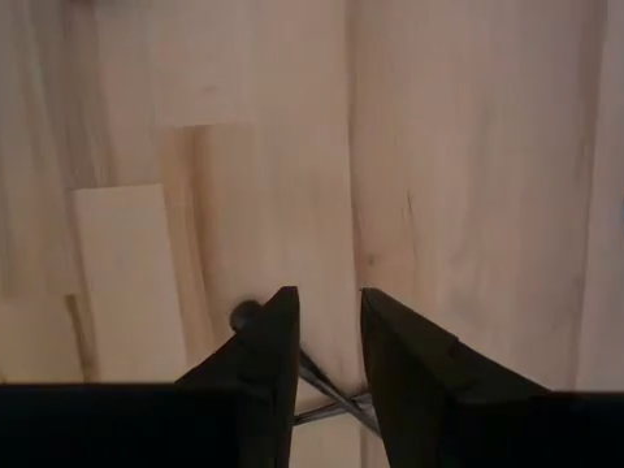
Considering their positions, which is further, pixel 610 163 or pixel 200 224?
pixel 610 163

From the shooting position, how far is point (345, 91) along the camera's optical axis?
206 millimetres

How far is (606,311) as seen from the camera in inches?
10.00

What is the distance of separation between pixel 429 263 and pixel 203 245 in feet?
0.393

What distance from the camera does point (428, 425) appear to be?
68 millimetres

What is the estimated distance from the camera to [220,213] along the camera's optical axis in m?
0.207

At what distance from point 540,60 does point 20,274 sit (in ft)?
0.920

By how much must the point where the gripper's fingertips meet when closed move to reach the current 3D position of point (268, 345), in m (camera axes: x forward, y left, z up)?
(-0.038, 0.015, 0.001)

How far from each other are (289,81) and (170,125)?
60mm

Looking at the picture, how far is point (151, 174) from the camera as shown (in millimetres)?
198

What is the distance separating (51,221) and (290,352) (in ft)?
0.562

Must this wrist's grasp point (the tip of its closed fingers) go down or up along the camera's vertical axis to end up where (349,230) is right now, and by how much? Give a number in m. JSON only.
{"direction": "up", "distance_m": 0.022}

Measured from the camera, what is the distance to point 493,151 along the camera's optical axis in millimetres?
224

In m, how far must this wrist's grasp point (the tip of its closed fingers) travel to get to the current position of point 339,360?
0.132

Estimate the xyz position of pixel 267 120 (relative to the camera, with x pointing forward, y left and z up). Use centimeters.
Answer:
(20.2, 2.2, 5.5)

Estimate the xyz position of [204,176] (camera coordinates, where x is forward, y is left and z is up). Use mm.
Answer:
(202, 52, 28)

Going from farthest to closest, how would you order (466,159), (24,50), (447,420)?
(466,159) > (24,50) > (447,420)

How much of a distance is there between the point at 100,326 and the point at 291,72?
15.7 cm

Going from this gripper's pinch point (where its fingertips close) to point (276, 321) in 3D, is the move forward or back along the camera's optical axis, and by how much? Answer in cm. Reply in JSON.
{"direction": "back", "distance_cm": 2.7}

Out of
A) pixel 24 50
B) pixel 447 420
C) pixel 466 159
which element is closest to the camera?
pixel 447 420

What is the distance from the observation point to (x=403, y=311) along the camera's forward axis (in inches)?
3.60

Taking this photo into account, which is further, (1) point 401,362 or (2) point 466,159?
(2) point 466,159

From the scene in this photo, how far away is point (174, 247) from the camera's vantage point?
0.206 meters

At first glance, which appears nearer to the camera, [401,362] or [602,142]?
[401,362]

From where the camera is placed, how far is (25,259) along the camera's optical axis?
195 millimetres

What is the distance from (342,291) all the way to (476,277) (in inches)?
3.01

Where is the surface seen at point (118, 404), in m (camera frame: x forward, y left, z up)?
(0.035, 0.016, -0.014)
